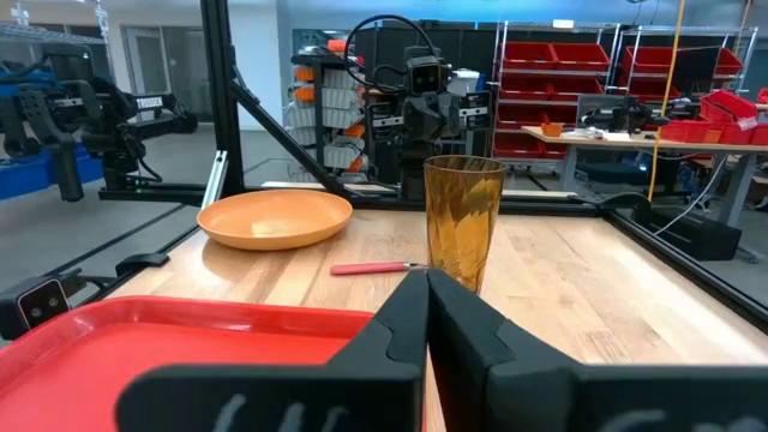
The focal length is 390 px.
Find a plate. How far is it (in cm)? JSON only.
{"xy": [270, 220], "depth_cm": 66.5}
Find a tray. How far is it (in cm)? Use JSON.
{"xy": [70, 365], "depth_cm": 32.7}
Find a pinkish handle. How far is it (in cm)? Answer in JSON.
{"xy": [375, 268], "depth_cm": 50.8}
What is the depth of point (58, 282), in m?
0.369
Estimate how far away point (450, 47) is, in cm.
406.4
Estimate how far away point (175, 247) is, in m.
0.560
